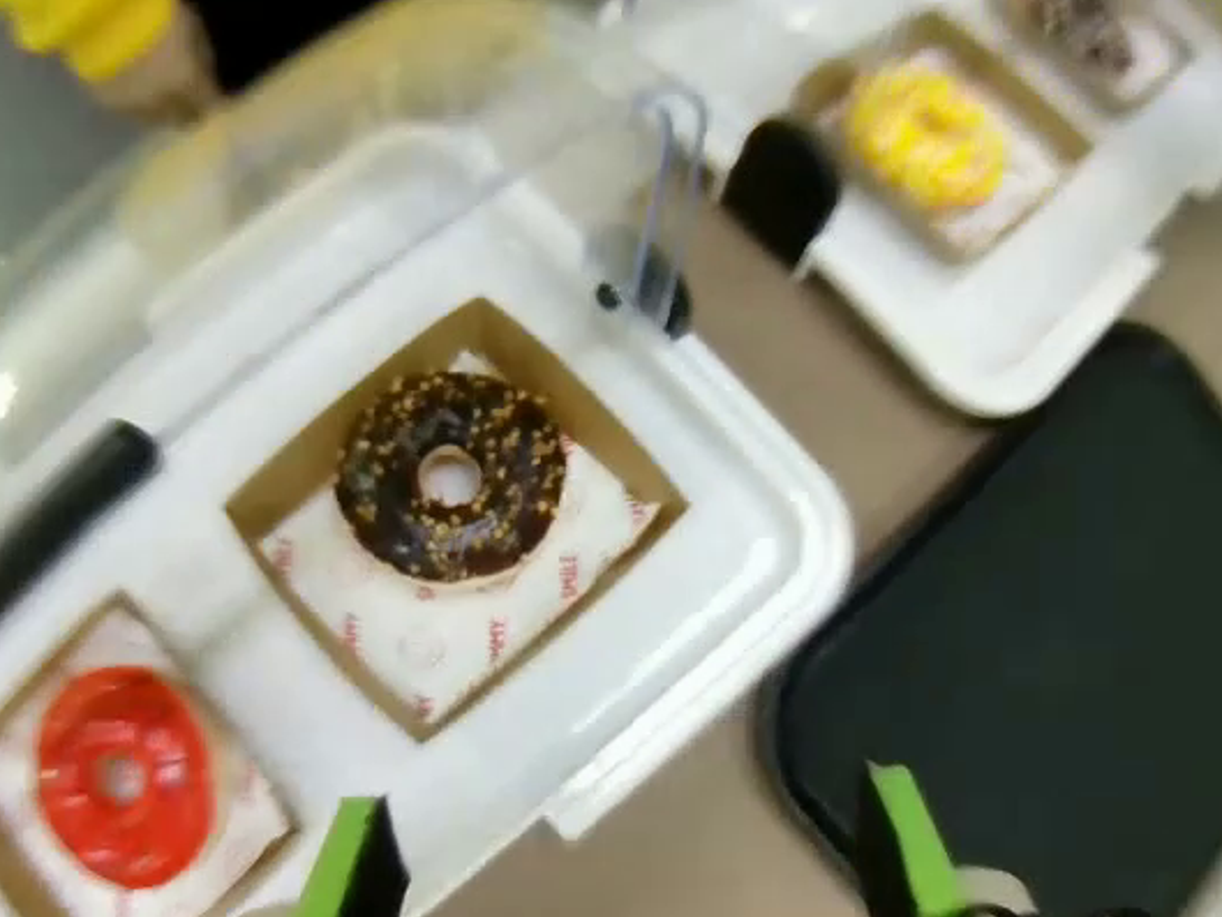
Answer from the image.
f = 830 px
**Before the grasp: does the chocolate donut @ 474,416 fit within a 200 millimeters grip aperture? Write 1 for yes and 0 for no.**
1

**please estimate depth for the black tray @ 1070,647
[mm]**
approximately 359 millimeters

